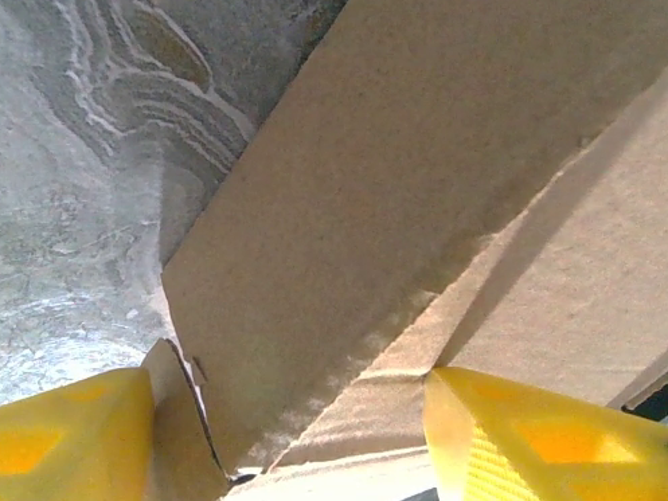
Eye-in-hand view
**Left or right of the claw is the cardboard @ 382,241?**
right

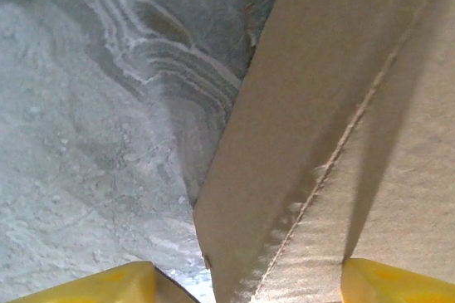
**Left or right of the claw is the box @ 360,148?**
right

